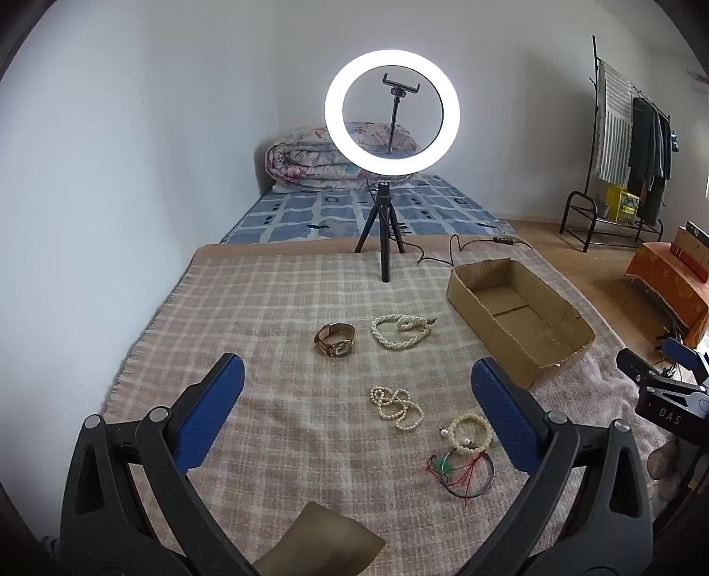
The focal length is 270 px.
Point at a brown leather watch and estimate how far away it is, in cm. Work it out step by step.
Location: (338, 348)
Opposite edges: (313, 339), (353, 339)
Size in pixels = 353 − 313 = 40 px
Physical size ≈ 6.2 cm
Distance = focal length × physical size ÷ size in pixels = 270 × 6.2 ÷ 40 = 41.9 cm
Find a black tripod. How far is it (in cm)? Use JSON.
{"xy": [382, 208], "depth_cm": 55.9}
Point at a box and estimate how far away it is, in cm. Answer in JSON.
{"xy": [535, 335], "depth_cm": 40.1}
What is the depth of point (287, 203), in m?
1.108
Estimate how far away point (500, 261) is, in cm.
50.6
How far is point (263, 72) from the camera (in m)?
1.071
